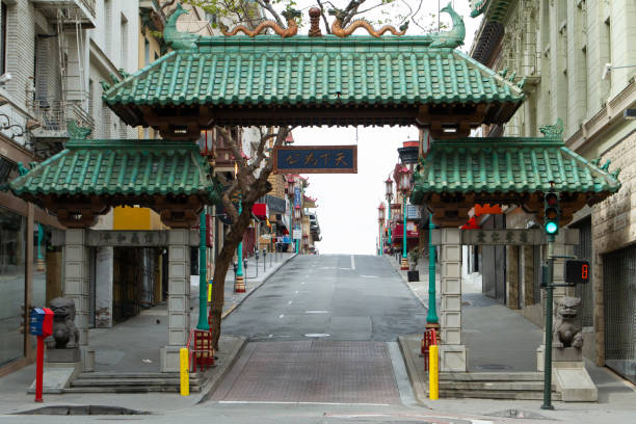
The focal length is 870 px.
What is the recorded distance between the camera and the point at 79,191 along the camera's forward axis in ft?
63.5

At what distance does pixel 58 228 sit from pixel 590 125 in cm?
1691

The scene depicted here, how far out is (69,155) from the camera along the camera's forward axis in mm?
20422

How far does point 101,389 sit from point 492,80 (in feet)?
37.4

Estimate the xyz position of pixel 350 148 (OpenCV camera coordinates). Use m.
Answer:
(0.78, -1.52, 20.73)

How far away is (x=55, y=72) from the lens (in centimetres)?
2902

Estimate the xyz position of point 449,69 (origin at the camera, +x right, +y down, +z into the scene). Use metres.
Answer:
(3.08, -3.35, 20.45)

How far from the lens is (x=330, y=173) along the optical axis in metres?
20.8

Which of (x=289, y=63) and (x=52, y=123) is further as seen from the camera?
(x=52, y=123)

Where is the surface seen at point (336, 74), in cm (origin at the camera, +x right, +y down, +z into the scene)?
(42, -321, 2031)

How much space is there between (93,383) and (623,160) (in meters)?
13.9

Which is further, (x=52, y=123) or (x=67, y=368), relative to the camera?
(x=52, y=123)

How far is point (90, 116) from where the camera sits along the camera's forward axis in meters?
31.5

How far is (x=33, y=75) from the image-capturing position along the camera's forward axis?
1069 inches

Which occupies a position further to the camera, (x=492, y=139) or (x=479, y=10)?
(x=479, y=10)

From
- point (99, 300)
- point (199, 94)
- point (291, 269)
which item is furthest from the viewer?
point (291, 269)

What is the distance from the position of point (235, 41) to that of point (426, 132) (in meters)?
5.18

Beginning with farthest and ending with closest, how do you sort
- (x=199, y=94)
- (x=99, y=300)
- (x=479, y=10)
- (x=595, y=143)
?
(x=479, y=10), (x=99, y=300), (x=595, y=143), (x=199, y=94)

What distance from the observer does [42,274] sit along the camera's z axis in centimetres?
2669

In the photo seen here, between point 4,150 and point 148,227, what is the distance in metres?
12.9

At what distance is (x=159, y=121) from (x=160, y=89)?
107 cm

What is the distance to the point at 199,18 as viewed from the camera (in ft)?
167

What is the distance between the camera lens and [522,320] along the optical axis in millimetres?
36062
